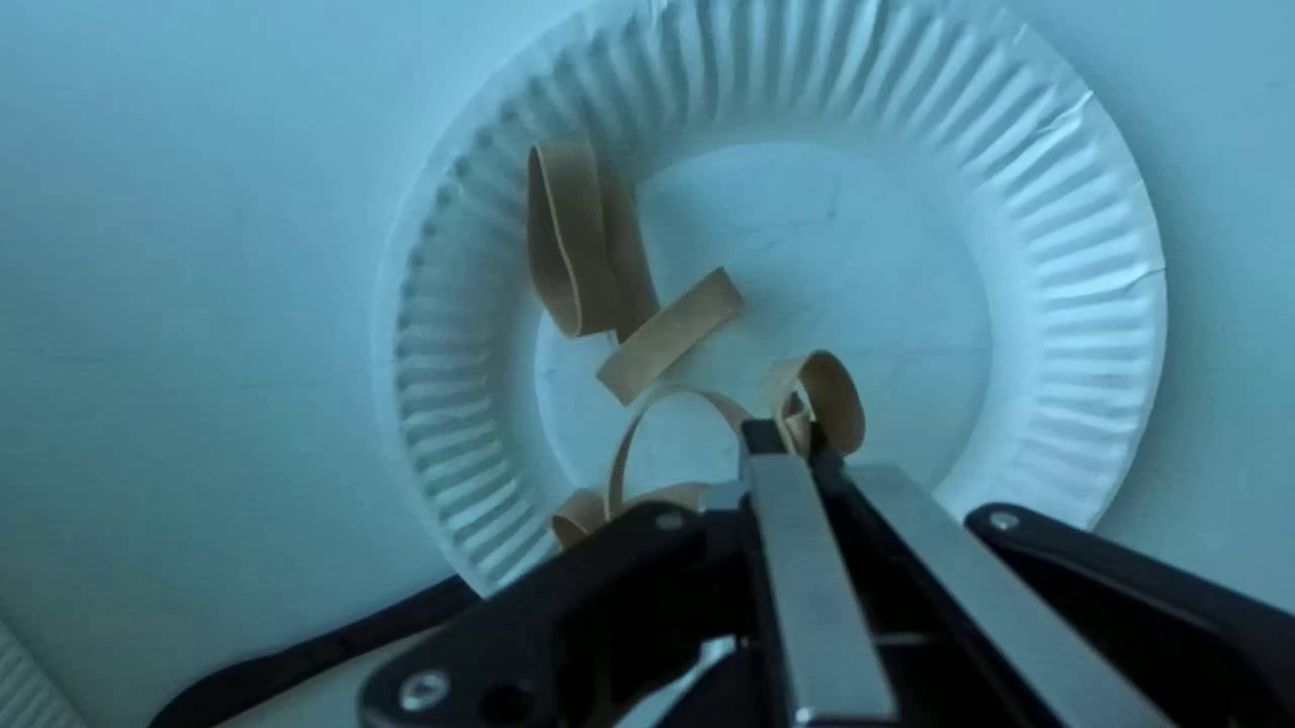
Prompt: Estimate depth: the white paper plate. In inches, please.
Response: The camera is 8.3 in from the white paper plate.

